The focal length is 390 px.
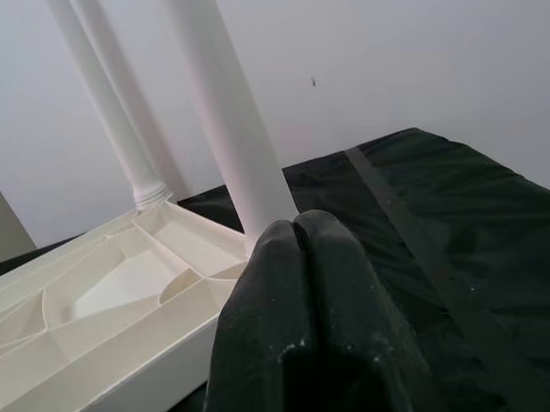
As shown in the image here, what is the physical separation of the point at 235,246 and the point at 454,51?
355 mm

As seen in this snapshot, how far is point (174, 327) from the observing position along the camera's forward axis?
0.227 meters

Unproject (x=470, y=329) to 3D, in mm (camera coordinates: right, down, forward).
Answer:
(93, 59, 187)

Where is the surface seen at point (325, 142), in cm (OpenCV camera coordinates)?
(6.8, -8.6, 52.4)

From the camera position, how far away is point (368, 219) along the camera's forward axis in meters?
0.326

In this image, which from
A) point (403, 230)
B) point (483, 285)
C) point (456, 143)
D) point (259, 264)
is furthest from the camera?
point (456, 143)

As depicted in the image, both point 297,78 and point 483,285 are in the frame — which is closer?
point 483,285

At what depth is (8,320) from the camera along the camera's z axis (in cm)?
34.9

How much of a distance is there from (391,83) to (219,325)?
0.476m

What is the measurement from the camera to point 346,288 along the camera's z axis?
0.062m

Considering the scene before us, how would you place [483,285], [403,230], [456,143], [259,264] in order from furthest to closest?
1. [456,143]
2. [403,230]
3. [483,285]
4. [259,264]

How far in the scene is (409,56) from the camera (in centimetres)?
46.7

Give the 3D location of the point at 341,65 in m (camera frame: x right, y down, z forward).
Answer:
(0.085, -0.178, 0.486)

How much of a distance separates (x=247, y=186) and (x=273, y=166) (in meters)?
0.023

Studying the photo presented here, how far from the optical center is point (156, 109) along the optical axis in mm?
535

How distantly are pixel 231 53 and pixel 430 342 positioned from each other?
0.629ft

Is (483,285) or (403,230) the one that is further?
(403,230)

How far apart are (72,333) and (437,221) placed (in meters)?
0.289

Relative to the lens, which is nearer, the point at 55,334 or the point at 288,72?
the point at 55,334

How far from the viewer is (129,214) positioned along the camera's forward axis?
1.659ft

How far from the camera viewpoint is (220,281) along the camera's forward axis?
244 mm

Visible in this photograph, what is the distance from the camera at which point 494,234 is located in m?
0.248

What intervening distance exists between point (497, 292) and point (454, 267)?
0.103 ft
